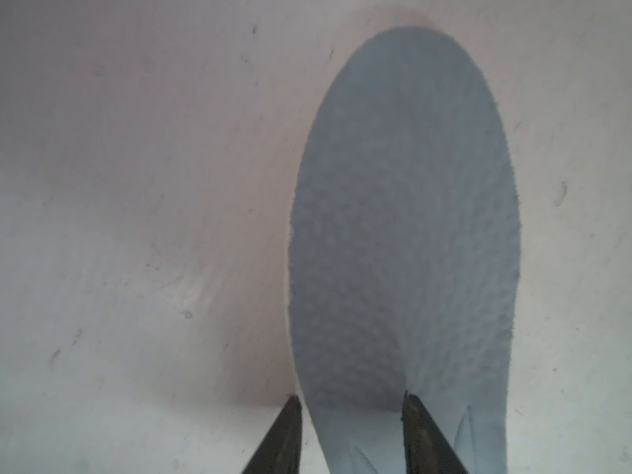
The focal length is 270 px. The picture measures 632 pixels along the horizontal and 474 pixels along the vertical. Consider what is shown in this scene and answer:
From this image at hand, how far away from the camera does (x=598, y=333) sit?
11.1 centimetres

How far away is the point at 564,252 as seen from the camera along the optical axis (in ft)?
0.338

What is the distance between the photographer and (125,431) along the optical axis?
9.7 cm

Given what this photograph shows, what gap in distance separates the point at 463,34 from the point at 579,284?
4.12 inches

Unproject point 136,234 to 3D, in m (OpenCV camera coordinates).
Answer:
(-0.057, 0.000, 0.088)

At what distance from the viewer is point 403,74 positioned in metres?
0.087

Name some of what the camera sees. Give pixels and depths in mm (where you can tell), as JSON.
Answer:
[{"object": "insole", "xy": [401, 226]}, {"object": "table", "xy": [101, 204], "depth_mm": 87}]

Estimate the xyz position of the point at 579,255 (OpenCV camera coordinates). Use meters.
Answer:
(0.109, 0.007, 0.104)

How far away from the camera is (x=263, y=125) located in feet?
0.281

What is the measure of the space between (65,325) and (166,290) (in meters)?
0.034

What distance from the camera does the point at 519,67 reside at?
0.295ft

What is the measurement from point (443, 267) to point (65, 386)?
0.455 feet

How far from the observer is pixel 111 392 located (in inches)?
3.71

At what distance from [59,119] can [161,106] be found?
28 millimetres

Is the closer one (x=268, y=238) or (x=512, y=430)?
(x=268, y=238)

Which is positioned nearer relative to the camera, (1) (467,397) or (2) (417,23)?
(2) (417,23)

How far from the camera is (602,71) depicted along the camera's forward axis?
92 mm
